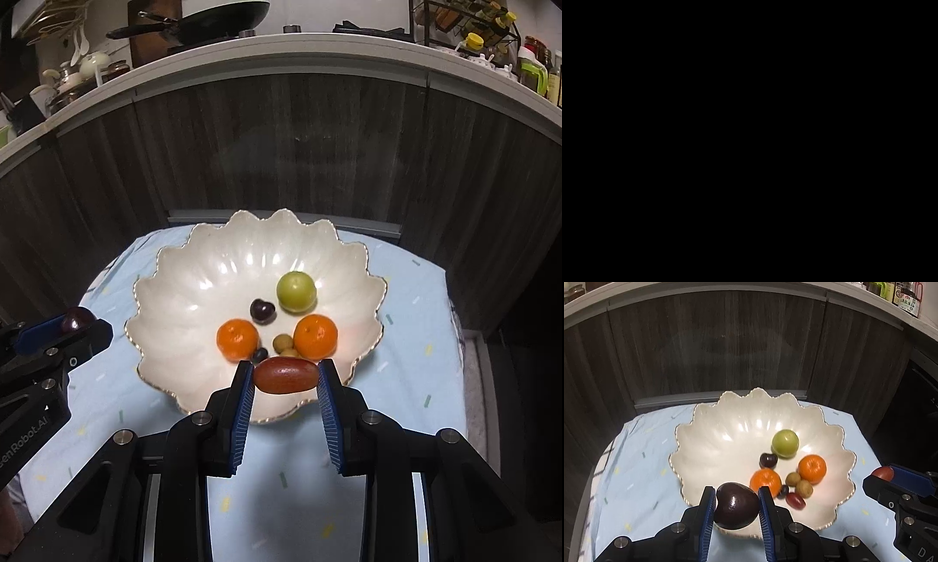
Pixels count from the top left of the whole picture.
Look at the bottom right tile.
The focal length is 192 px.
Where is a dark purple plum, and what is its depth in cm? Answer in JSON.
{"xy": [736, 506], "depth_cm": 10.3}
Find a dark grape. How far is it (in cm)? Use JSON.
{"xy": [783, 491], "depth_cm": 27.2}
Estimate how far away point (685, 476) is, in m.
0.26
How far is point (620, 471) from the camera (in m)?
0.31
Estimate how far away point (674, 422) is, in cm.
40.2
